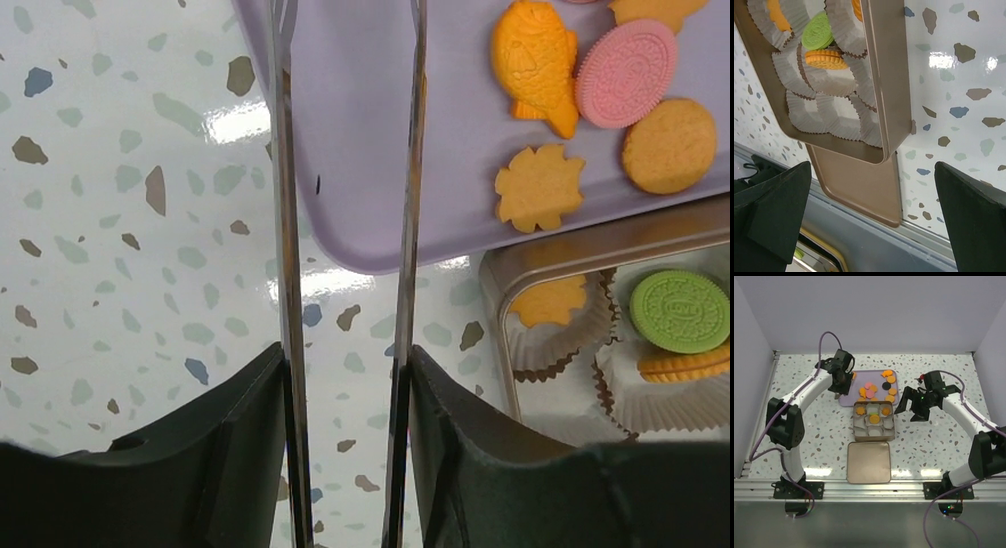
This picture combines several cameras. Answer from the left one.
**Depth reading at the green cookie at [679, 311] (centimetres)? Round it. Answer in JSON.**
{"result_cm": 22}

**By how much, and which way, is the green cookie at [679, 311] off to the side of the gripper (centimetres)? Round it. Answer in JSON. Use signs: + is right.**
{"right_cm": 16}

